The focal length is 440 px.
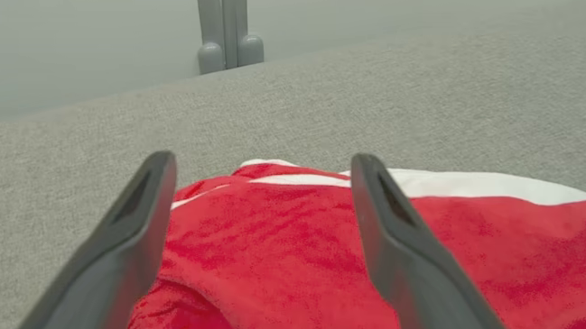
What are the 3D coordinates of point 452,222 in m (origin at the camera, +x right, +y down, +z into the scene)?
(0.072, 0.026, 0.208)

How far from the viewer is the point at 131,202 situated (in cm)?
8.7

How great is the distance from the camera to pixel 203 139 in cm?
30.9

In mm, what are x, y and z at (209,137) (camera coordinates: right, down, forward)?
(-60, -20, 311)

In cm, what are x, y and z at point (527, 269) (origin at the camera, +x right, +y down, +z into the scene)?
(10.1, 4.6, 20.2)

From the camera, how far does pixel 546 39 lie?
1.463ft

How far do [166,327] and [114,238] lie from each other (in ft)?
0.333

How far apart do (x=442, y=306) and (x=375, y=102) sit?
290mm

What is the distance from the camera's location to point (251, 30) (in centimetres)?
68.8

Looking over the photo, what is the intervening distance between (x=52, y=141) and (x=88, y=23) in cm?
34.1

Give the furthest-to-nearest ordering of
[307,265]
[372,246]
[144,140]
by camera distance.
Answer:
[144,140], [307,265], [372,246]

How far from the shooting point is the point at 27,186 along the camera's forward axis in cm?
27.1

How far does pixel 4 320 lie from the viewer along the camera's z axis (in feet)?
0.675

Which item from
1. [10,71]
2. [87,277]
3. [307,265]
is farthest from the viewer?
[10,71]

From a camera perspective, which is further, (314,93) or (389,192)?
(314,93)

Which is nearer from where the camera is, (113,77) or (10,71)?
(10,71)

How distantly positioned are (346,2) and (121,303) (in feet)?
2.374

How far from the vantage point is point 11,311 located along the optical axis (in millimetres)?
209

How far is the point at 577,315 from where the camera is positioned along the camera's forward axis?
0.191 m

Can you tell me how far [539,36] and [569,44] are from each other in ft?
0.093

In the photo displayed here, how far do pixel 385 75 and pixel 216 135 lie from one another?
16.0 cm

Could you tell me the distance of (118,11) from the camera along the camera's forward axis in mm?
580

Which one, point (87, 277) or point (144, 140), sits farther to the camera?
point (144, 140)
